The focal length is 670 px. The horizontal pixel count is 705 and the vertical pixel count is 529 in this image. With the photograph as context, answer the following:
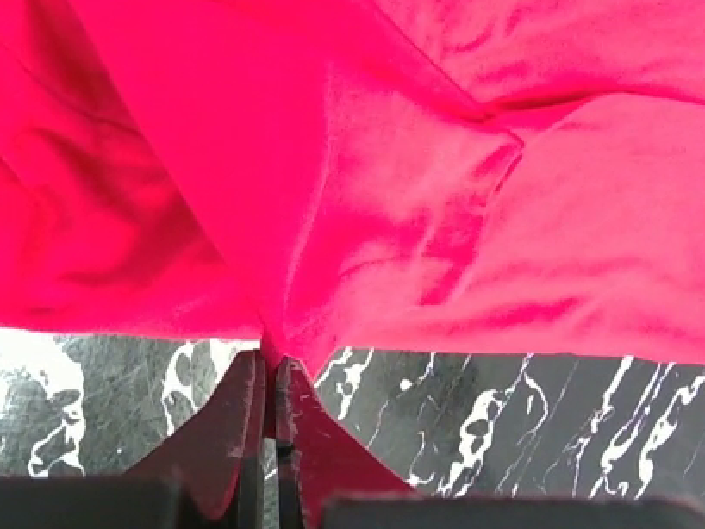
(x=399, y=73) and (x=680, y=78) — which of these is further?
(x=680, y=78)

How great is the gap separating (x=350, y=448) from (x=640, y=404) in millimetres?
384

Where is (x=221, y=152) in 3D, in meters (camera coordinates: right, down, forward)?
(-0.038, -0.033, 0.194)

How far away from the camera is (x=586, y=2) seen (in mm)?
285

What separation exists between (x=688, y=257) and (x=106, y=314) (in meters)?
0.32

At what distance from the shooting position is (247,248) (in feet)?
0.65

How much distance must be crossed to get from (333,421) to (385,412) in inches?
8.46

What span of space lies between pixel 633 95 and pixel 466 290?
115 mm

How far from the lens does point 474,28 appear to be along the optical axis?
259 mm

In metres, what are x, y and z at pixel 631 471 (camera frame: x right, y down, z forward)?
(0.179, 0.134, 0.448)

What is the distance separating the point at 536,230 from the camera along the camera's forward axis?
31.3 cm

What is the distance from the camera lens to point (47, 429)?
224mm

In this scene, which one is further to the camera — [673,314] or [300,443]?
[673,314]

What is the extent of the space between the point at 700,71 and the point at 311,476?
12.97 inches

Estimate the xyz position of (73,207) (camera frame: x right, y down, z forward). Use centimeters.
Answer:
(-8.7, -1.8, 20.3)

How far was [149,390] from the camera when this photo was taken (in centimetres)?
24.2

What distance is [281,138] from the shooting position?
0.20 metres

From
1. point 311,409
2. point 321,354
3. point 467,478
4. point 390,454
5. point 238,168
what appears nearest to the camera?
point 390,454

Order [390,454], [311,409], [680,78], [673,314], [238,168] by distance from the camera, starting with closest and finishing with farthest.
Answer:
1. [390,454]
2. [311,409]
3. [238,168]
4. [680,78]
5. [673,314]

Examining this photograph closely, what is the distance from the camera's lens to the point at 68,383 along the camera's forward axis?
223 mm

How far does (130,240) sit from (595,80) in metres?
0.21

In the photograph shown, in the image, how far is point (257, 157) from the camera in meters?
0.20

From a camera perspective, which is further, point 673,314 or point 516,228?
point 673,314
